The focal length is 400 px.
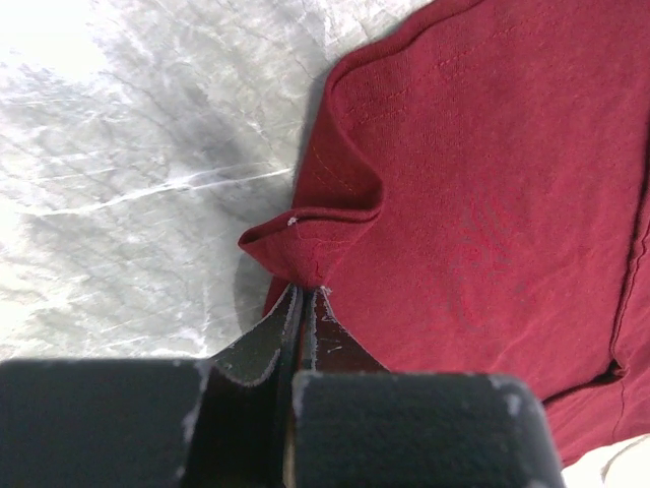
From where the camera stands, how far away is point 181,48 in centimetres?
11.6

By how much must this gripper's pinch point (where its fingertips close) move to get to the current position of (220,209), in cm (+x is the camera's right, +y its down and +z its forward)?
(-3.3, -3.1, 0.1)

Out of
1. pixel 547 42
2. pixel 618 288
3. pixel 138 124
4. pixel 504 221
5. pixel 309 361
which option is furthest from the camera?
pixel 618 288

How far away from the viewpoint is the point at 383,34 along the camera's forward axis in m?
0.13

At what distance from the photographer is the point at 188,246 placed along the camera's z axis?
6.08 inches

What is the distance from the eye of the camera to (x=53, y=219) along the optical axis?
13.2 cm

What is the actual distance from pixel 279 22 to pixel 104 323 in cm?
13.3

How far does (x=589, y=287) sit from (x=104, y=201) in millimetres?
293

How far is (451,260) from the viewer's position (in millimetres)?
206

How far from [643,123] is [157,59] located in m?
0.22

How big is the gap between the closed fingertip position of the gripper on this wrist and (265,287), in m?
0.04

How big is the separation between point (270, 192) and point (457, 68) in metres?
0.08

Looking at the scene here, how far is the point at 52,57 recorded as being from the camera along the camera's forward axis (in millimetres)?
107

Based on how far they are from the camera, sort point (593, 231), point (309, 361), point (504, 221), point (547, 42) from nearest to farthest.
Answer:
point (309, 361)
point (547, 42)
point (504, 221)
point (593, 231)

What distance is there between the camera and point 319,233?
14.7 centimetres

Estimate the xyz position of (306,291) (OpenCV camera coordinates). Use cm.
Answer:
(-0.6, 1.5, 13.6)

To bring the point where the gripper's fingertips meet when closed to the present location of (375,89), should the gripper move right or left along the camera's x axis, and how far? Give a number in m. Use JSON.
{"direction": "right", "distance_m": 0.024}

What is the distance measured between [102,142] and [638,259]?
12.42 inches

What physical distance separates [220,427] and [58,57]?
0.376ft

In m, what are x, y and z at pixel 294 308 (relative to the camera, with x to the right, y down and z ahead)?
(-0.008, 0.018, 0.115)

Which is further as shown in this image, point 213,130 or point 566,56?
point 566,56

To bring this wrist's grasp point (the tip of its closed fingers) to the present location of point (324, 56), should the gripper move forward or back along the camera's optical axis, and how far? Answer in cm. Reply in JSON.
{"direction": "back", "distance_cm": 2.0}

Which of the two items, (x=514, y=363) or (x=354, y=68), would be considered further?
(x=514, y=363)

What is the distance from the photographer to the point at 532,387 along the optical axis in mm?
334

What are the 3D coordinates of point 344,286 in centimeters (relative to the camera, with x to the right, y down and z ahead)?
(1.0, 1.9, 19.4)

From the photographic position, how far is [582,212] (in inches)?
8.64
